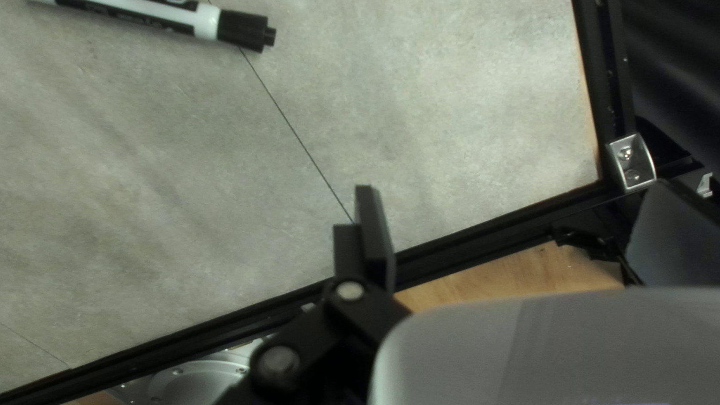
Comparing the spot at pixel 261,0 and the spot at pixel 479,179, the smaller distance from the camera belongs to the spot at pixel 261,0.
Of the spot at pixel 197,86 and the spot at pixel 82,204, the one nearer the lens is the spot at pixel 197,86.
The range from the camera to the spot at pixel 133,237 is 302 mm.
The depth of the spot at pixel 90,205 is 283 mm.
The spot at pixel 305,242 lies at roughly 318 mm from the camera.
